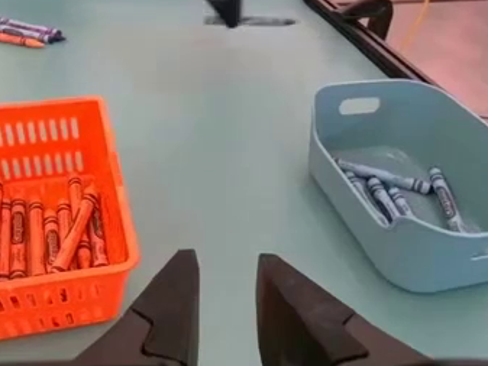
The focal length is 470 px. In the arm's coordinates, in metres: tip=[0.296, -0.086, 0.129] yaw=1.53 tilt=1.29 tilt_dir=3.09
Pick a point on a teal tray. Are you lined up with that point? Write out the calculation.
Teal tray: at (440, 193)
Going straight down, the gripper lands: below the picture
Error right in the picture ≈ 0.167 m
Error up in the picture ≈ 0.182 m
Picture right, in the arm's axes = (cos(yaw), sin(yaw)) = (cos(1.53), sin(1.53)) = (0.041, 0.999)
Picture up, in the arm's axes = (-sin(yaw), cos(yaw)) = (-0.999, 0.041)
Move = error right × picture right + error up × picture up = 0.167 × (0.041, 0.999) + 0.182 × (-0.999, 0.041) = (-0.175, 0.174) m
Goal = tip + move = (0.296, -0.086) + (-0.175, 0.174) = (0.121, 0.088) m
Length of the move = √((-0.175)² + 0.174²) = 0.247 m
Lined up (within 0.02 m)? 0.247 ≥ 0.02, so no
